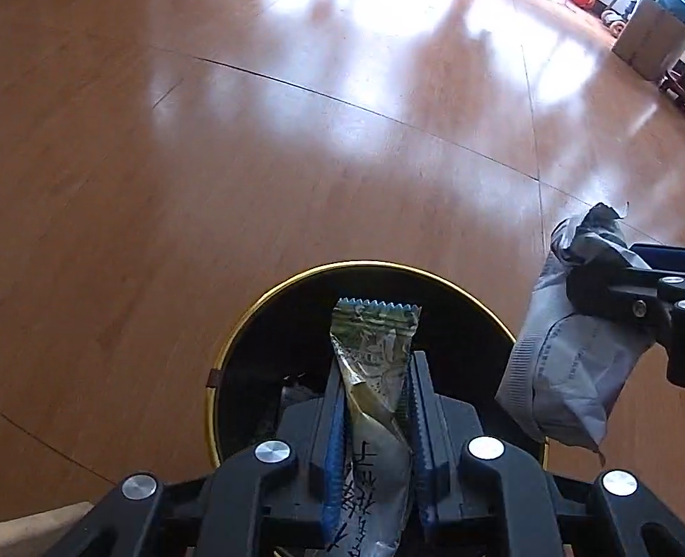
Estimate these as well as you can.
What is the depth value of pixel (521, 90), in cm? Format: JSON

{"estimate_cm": 111.2}

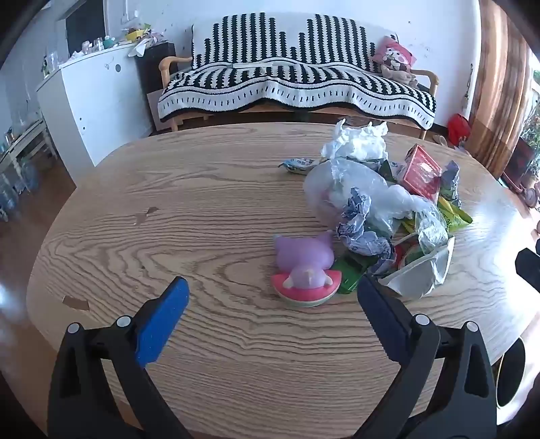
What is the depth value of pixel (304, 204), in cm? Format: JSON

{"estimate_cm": 27.3}

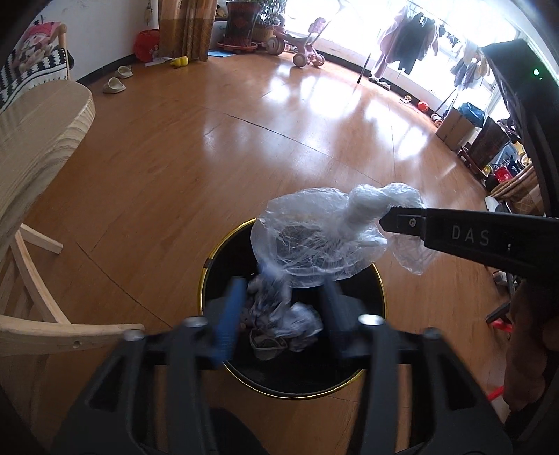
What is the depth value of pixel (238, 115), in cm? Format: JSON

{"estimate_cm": 88.2}

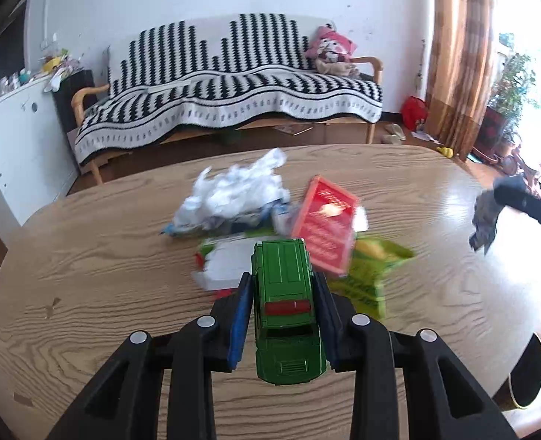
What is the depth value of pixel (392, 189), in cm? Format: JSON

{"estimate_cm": 35.2}

